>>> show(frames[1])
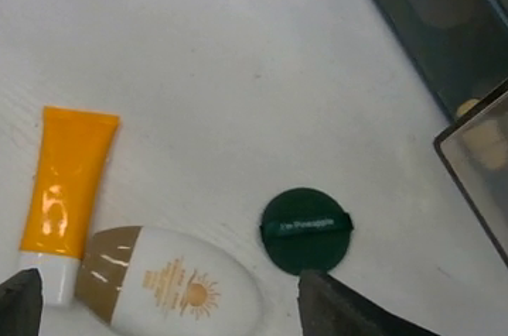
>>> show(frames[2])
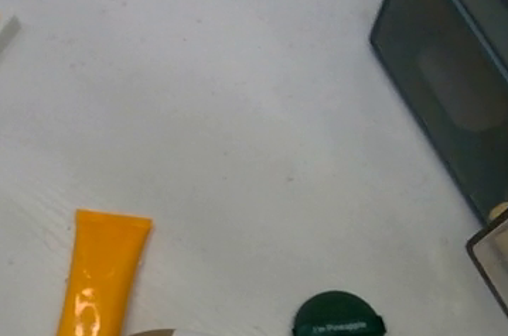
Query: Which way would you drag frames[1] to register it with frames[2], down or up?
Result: down
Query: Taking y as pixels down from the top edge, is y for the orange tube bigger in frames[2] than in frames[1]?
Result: yes
